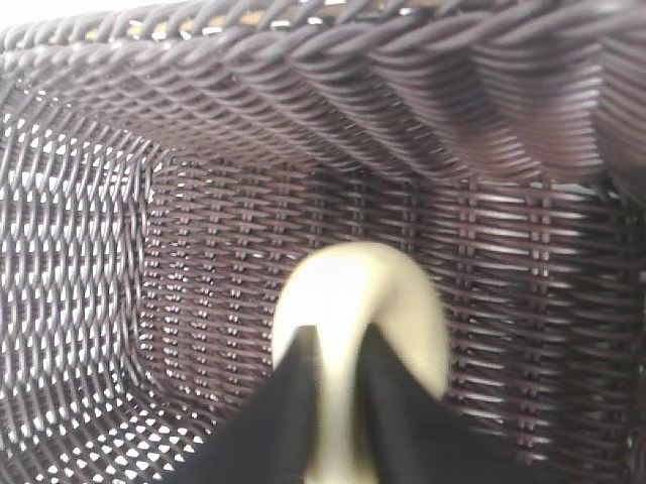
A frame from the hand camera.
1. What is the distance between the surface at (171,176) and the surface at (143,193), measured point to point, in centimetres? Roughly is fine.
Estimated: 2 centimetres.
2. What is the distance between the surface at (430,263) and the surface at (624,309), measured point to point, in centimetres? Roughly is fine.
Estimated: 6 centimetres.
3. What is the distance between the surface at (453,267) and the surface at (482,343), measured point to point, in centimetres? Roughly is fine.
Estimated: 3 centimetres.
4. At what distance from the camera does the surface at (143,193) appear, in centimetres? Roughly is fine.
About 27 centimetres from the camera.
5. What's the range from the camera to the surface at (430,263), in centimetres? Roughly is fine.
The camera is 19 centimetres from the surface at (430,263).
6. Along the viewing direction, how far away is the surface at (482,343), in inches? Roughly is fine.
It's roughly 7 inches from the lens.
